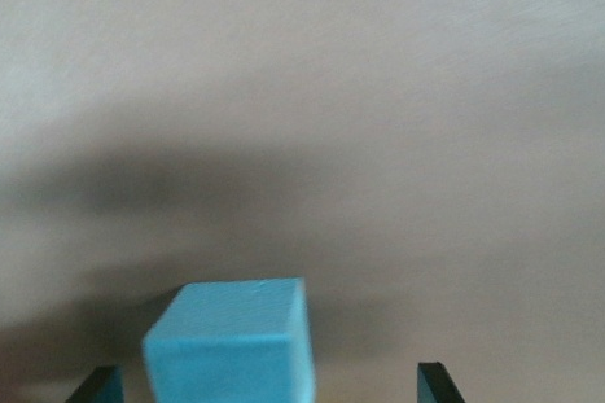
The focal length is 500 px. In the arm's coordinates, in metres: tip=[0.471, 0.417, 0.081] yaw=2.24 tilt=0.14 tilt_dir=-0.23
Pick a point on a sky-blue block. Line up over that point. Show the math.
Sky-blue block: at (231, 373)
Going straight down, the gripper lands at: (277, 351)
Offset right in the image ≈ -0.017 m
Offset up in the image ≈ -0.009 m
Image right, in the arm's axes = (cos(yaw), sin(yaw)) = (cos(2.24), sin(2.24)) = (-0.620, 0.784)
Image up, in the arm's axes = (-sin(yaw), cos(yaw)) = (-0.784, -0.620)
Move = offset right × image right + offset up × image up = -0.017 × (-0.620, 0.784) + (-0.009) × (-0.784, -0.620) = (0.018, -0.008) m
Goal = tip + move = (0.471, 0.417) + (0.018, -0.008) = (0.489, 0.409) m
Distance to move = √(0.018² + (-0.008)²) = 0.01970 m
Already lined up (within 0.02 m)? 0.01970 < 0.02, so yes
